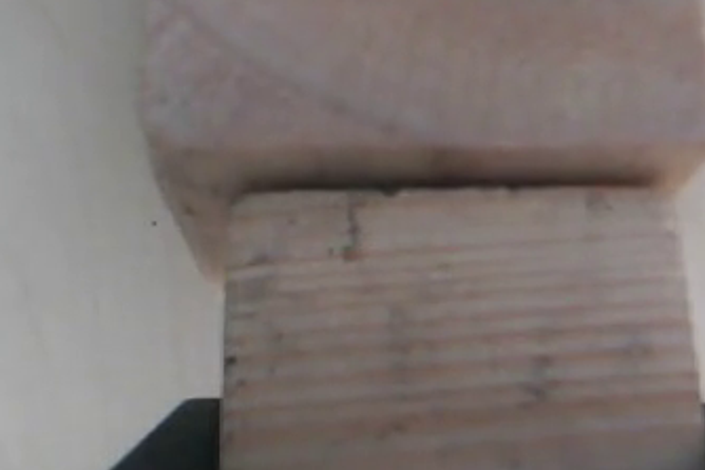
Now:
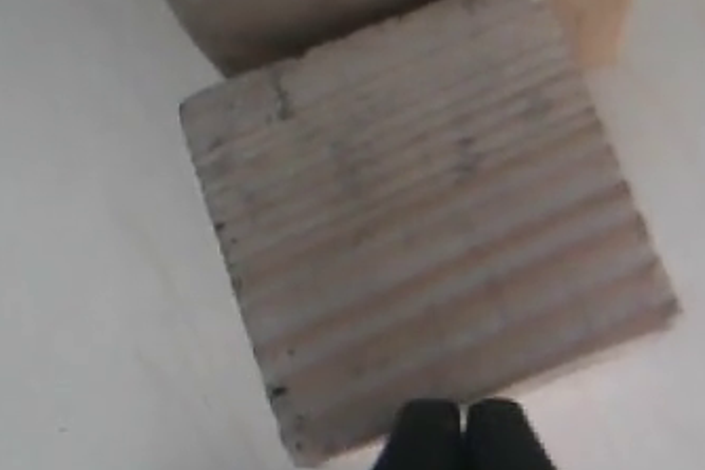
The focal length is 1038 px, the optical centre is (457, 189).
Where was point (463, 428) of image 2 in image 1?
on the gripper
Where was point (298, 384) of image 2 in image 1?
out of view
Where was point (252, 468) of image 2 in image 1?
out of view
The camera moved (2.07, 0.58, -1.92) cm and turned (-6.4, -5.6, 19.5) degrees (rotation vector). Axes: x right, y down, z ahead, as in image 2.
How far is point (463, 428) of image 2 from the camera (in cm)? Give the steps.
Match in image 1: it moves with the camera, so can't triangulate
Estimated depth ≈ 10.8 cm
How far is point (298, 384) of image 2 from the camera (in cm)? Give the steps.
Match in image 1: out of view, so can't triangulate
Estimated depth ≈ 11.8 cm
